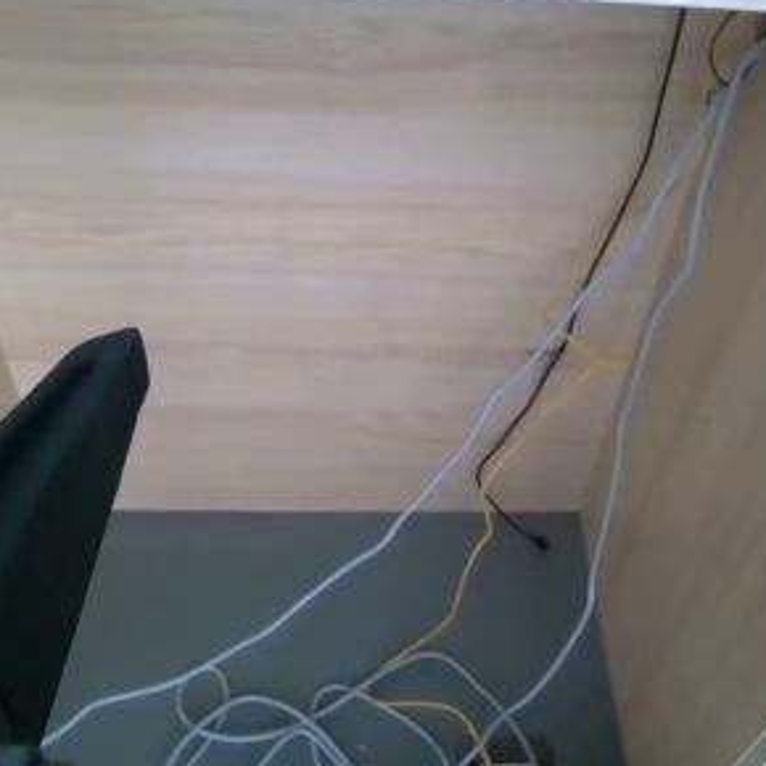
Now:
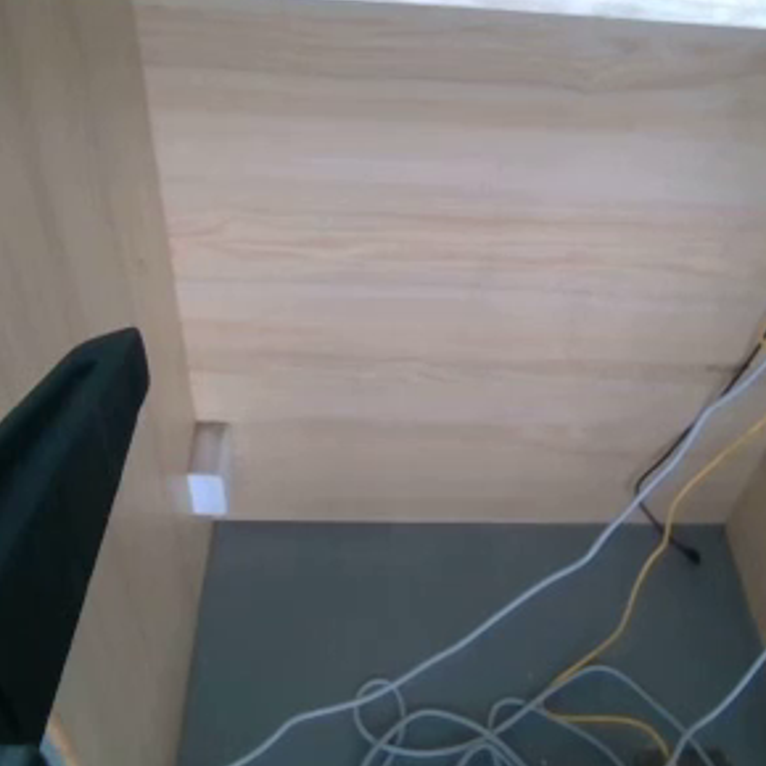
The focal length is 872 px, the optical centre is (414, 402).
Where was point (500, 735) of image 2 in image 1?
[318, 721]
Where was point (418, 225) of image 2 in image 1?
[199, 209]
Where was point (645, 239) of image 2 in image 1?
[431, 221]
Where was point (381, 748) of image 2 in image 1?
[197, 734]
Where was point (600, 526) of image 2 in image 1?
[438, 513]
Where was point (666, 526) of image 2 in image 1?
[516, 515]
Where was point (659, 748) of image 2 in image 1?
[470, 732]
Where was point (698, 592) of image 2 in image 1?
[540, 580]
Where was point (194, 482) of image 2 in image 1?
hidden
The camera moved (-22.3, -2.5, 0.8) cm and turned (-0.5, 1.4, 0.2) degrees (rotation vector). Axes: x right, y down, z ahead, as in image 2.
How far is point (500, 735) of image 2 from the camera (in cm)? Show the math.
In image 1: (318, 721)
Lens distortion: small
Without the rotation = (318, 721) rotated by (0.5, -1.4, -0.2) degrees = (298, 714)
Parallax in x = 298 - 500 = -202 px
Pixels from centre = 298 - 414 = -116 px
Depth = (focal length · move right - pixels from centre · move ahead) / parallax = (872 · (-22.3) - (-116) · 0.8) / (-202) = (-19445.6 - (-92.8)) / (-202) = -19352.8 / (-202) = 95.8 cm
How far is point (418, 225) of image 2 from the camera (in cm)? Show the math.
In image 1: (199, 209)
Lens distortion: small
Without the rotation = (199, 209) rotated by (0.5, -1.4, -0.2) degrees = (175, 201)
Parallax in x = 175 - 418 = -243 px
Pixels from centre = 175 - 414 = -239 px
Depth = (focal length · move right - pixels from centre · move ahead) / parallax = (872 · (-22.3) - (-239) · 0.8) / (-243) = (-19445.6 - (-191.2)) / (-243) = -19254.4 / (-243) = 79.2 cm
